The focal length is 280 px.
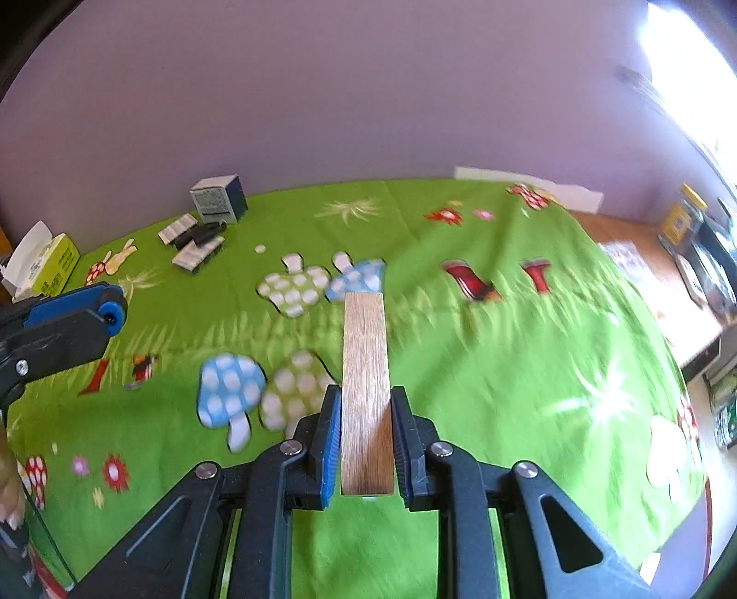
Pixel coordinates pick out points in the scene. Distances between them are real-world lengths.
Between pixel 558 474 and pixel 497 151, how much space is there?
0.35 metres

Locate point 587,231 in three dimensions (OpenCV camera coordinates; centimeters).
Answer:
(33.7, -13.0, 31.4)

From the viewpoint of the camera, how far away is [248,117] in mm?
233

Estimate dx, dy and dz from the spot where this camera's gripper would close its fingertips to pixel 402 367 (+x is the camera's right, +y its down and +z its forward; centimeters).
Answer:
(2.2, -0.8, 3.5)

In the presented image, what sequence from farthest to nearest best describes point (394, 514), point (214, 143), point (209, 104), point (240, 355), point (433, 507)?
point (214, 143), point (209, 104), point (240, 355), point (394, 514), point (433, 507)

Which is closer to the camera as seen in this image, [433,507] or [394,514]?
[433,507]

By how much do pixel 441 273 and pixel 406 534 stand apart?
177 mm

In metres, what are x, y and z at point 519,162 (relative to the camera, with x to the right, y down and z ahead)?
(0.212, -0.210, 0.299)

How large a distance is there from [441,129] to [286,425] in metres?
0.33

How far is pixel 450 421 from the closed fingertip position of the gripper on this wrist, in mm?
53

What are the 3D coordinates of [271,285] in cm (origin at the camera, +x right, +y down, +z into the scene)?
(-7.1, -2.6, 21.4)

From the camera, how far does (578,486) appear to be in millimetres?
106

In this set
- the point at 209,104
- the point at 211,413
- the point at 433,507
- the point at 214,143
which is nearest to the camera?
the point at 433,507

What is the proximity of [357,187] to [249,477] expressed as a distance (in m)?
0.31

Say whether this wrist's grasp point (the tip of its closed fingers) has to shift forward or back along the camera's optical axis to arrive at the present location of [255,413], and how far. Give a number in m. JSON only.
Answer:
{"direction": "forward", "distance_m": 0.021}

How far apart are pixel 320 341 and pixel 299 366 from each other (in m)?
0.02

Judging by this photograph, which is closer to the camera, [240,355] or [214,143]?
[240,355]

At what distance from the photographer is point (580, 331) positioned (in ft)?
0.56

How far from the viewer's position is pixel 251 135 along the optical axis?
250 millimetres

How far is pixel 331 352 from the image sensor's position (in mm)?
173

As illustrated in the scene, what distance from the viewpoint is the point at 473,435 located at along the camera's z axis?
13.7 centimetres

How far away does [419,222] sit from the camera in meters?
0.25

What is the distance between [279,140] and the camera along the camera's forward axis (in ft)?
0.86

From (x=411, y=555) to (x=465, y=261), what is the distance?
20.8 cm

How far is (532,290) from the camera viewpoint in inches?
7.75

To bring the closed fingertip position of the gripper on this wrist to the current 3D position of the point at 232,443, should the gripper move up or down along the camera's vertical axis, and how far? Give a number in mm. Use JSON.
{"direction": "down", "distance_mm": 35}

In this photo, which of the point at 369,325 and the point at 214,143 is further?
the point at 214,143
